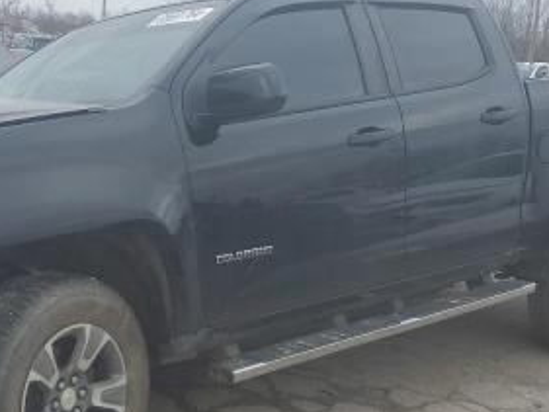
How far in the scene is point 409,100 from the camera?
443 cm

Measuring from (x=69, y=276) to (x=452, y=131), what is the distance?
2096 mm

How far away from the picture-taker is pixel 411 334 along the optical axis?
5839mm

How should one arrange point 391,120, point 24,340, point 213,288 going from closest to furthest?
point 24,340 → point 213,288 → point 391,120

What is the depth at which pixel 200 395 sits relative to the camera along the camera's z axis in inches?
180

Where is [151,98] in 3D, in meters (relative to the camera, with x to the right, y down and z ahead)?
(-0.45, -0.39, 3.53)

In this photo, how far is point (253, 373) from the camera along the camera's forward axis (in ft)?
11.9

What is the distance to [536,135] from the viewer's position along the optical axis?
16.5 feet

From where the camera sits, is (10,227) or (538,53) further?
(538,53)

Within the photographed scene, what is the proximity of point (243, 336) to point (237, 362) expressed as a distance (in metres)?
0.12

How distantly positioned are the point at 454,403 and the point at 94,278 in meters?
2.12

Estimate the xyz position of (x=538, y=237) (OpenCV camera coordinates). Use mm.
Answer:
(1371, 168, 5182)

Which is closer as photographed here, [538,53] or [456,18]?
[456,18]

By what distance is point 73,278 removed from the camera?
323 centimetres

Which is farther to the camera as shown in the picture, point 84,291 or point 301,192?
point 301,192

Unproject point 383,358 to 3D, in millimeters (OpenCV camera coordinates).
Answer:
(598, 842, 5343)

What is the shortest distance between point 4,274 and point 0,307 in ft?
0.89

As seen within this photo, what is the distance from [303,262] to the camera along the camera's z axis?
3.89 metres

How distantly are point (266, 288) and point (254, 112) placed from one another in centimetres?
69

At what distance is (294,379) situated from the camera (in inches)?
191

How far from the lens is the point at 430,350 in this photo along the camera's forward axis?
219 inches

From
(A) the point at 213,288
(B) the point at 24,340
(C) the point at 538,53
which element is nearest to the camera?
(B) the point at 24,340

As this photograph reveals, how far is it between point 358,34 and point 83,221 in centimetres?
177
